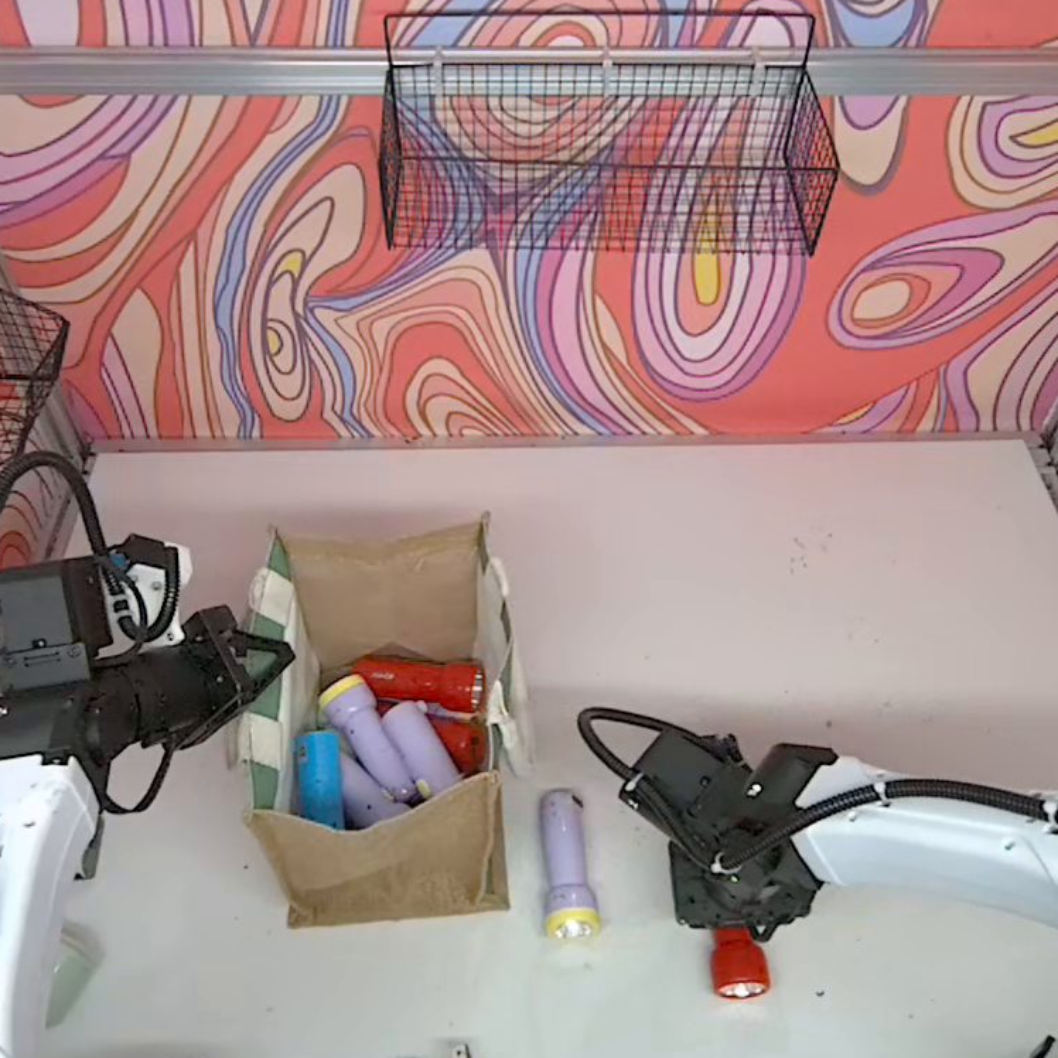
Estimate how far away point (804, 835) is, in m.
0.604
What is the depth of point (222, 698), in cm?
69.5
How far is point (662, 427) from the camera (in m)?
1.262
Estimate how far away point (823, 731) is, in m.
1.001
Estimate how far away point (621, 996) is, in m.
0.838
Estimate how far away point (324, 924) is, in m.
0.866
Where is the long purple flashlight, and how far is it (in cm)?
(403, 737), 88.6 cm
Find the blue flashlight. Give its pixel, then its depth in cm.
(318, 770), 85.6 cm
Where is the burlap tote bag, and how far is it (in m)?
(379, 760), 0.897 m
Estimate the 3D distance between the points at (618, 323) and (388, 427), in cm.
30.9
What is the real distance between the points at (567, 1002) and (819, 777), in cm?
33.7
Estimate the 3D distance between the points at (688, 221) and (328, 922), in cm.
74.5
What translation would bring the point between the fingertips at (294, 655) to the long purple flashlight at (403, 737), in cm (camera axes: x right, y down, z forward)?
7.3, 8.0, 9.2
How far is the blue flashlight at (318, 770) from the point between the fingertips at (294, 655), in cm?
11.8
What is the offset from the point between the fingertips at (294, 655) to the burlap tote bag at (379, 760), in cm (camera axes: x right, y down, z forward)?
5.1, 10.1, 10.2
